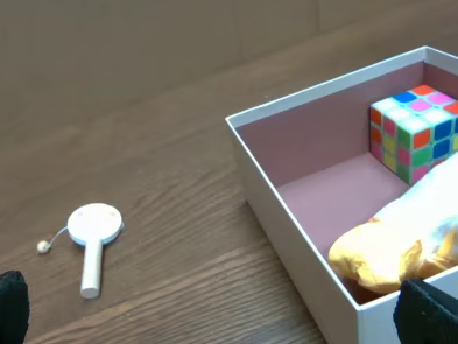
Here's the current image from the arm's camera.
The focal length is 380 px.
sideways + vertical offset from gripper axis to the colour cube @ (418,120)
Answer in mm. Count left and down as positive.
(-164, 35)

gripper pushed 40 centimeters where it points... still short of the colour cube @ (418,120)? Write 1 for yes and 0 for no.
0

